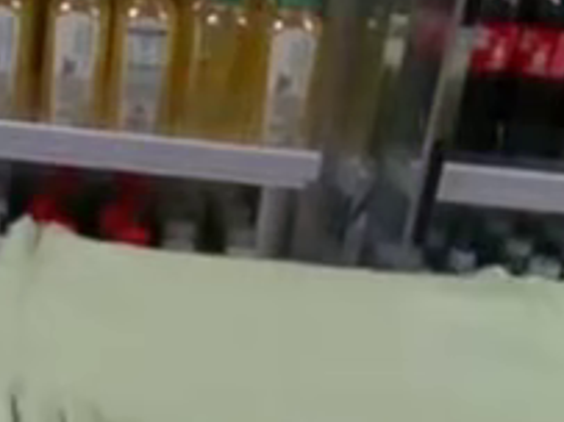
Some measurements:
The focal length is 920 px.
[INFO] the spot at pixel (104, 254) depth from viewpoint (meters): 0.460
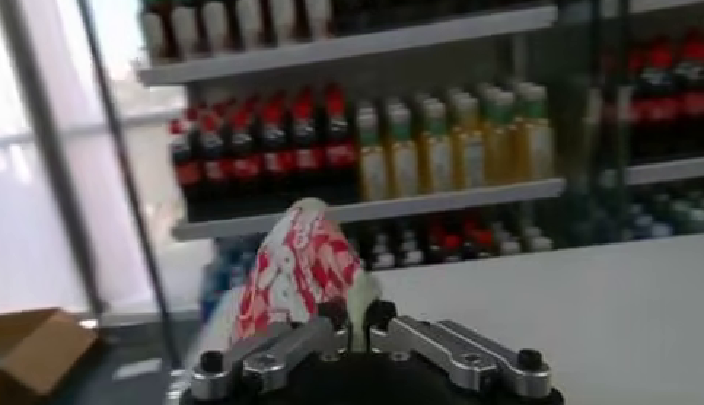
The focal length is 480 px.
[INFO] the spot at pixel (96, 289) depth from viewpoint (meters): 1.944
